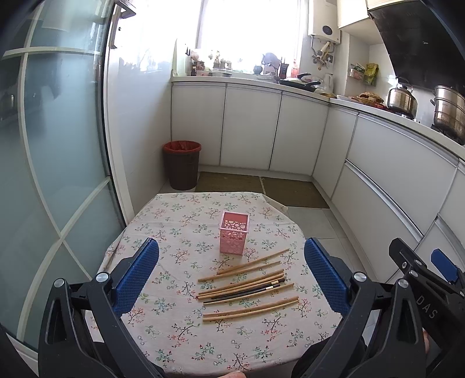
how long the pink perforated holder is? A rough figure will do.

0.12 metres

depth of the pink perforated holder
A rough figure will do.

0.46 metres

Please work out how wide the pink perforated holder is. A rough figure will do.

0.07 metres

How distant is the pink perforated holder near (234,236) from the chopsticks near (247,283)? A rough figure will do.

0.13 metres

